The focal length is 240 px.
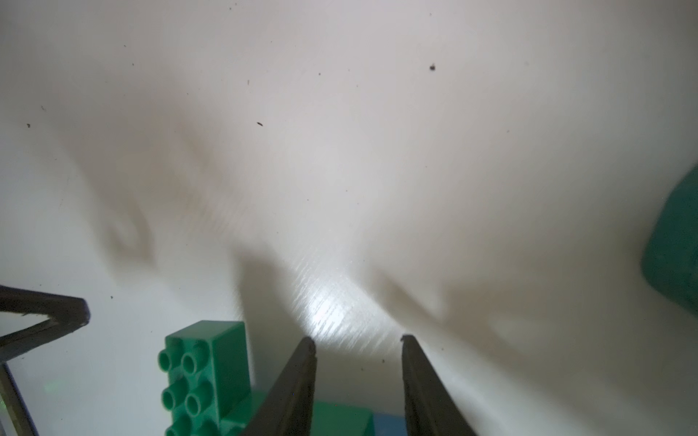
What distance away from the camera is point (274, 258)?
0.13m

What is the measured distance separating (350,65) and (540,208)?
0.10 metres

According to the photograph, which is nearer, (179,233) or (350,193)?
(350,193)

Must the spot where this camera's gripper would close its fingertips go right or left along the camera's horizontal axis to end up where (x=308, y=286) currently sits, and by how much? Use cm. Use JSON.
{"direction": "left", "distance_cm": 2.2}

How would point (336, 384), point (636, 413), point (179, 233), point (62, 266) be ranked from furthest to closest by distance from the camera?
point (62, 266) > point (179, 233) > point (336, 384) > point (636, 413)

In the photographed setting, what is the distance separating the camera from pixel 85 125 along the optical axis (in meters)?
0.19

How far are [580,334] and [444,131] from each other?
9.0cm

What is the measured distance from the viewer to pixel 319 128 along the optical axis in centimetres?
12.3

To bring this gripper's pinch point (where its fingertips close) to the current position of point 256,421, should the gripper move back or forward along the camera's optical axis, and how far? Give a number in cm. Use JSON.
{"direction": "back", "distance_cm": 3.5}

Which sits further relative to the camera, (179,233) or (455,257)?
(179,233)

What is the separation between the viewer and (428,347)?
0.11 m

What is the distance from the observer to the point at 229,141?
0.465ft

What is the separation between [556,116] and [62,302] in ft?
0.84

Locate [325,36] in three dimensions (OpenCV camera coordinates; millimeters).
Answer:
(-12, -85, 123)

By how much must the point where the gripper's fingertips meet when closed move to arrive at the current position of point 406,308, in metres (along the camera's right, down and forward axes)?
(0.026, -0.011, 0.019)

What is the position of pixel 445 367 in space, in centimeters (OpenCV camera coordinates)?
(4.3, 6.3, 10.9)

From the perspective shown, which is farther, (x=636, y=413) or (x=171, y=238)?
(x=171, y=238)

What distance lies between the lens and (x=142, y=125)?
168 mm

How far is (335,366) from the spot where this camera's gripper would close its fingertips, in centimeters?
3.9

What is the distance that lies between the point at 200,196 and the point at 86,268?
0.13m

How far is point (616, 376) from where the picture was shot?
89 mm

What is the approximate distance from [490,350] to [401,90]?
112mm

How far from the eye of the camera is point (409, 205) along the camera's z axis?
0.11m

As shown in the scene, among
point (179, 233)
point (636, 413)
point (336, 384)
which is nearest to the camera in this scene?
point (636, 413)

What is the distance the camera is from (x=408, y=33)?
0.11 metres

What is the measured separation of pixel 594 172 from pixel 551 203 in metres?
0.02

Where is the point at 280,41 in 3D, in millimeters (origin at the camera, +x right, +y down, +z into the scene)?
(-37, -87, 131)
